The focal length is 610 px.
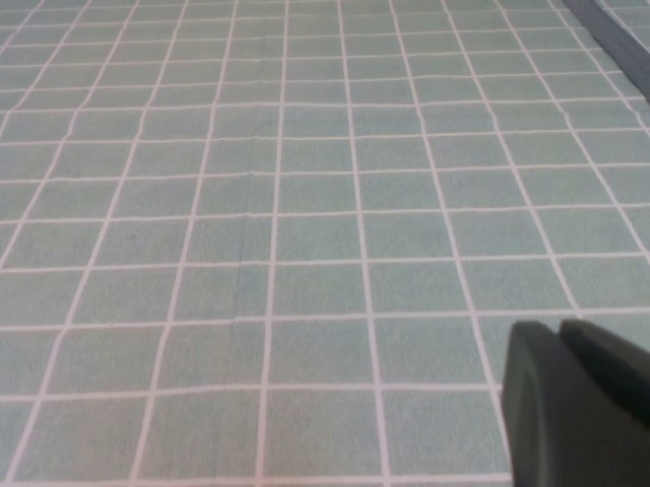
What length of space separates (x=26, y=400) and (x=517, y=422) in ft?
0.767

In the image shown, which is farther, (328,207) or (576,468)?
(328,207)

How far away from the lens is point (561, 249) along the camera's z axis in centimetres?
33.2

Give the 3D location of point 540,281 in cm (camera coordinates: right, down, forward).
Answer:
(11.1, 1.3, 31.5)

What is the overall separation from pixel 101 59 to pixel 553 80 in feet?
1.198

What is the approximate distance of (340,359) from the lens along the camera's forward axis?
282mm

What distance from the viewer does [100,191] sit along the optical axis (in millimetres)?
385

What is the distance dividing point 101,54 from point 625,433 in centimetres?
54.1

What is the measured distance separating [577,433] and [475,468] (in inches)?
6.93

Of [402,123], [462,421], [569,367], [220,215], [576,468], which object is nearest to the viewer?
[576,468]

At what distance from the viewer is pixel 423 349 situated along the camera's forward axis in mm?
285

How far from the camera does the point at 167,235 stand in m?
0.351

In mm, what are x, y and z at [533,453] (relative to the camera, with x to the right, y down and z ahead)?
(35, 33, 103)

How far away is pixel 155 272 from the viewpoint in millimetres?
329

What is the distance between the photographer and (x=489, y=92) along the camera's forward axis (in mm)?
458

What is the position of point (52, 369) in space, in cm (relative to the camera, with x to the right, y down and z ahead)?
(-12.4, 5.2, 28.4)

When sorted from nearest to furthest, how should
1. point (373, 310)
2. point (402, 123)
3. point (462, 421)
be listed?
point (462, 421)
point (373, 310)
point (402, 123)

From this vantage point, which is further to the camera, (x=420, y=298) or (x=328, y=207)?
(x=328, y=207)

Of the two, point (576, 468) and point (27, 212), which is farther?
point (27, 212)

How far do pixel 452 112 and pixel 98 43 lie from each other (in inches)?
12.62

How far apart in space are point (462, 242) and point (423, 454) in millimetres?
131

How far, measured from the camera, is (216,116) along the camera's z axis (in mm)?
447

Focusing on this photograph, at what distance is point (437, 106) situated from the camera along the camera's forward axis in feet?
1.467
